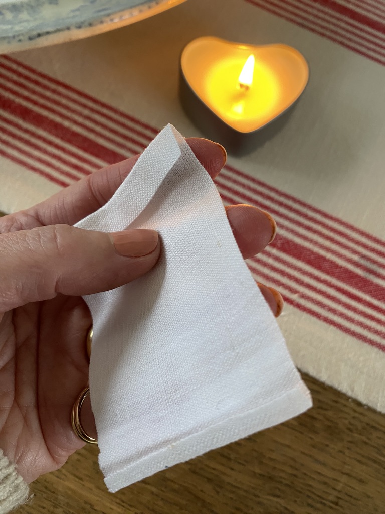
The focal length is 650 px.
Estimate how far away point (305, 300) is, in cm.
24.5
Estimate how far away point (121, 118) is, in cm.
26.8
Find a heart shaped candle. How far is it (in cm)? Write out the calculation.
Pixel: (239, 89)
Opposite edges: (180, 90), (304, 88)
Size in pixels = sqrt((304 - 180)^2 + (90 - 88)^2) = 124 px
Actual size: about 5.1 cm
Depth = focal length * actual size / size in pixels = 650 * 5.1 / 124 = 26.7 cm
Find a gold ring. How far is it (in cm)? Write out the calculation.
Pixel: (77, 418)
Opposite edges: (83, 389), (84, 442)
Size in pixels = sqrt((84 - 83)^2 + (442 - 389)^2) = 53 px
Actual size: about 1.9 cm
Depth = focal length * actual size / size in pixels = 650 * 1.9 / 53 = 23.3 cm
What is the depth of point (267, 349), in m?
0.164
